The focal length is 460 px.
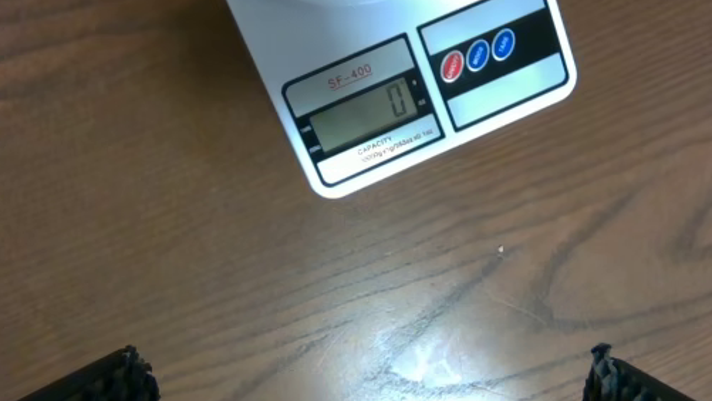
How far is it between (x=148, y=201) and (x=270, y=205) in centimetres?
6.4

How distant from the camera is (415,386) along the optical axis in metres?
0.257

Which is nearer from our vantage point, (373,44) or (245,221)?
(373,44)

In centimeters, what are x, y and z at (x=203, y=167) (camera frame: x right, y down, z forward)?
(-8.0, -1.7, 24.8)

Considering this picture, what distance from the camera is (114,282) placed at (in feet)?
0.813

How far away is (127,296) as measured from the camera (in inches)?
9.78

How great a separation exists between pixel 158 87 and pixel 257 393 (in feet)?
0.566

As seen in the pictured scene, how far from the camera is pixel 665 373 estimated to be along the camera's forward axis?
0.264 metres

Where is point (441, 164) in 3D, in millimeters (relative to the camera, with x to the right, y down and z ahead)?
(47, -20, 254)

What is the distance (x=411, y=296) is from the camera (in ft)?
0.837

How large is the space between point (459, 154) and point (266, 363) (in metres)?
0.157

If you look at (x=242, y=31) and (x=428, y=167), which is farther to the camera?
(x=428, y=167)

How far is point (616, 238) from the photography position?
10.23 inches

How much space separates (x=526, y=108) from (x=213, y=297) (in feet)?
0.639

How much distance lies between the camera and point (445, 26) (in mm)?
230

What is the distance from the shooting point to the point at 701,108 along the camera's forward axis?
0.852 feet

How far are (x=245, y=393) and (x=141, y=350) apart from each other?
0.199 feet

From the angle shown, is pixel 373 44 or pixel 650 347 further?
pixel 650 347

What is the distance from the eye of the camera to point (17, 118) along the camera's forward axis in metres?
0.243

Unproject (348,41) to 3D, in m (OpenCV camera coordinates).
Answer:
(-0.003, -0.077, 0.227)

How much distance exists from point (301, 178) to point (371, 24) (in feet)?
0.279
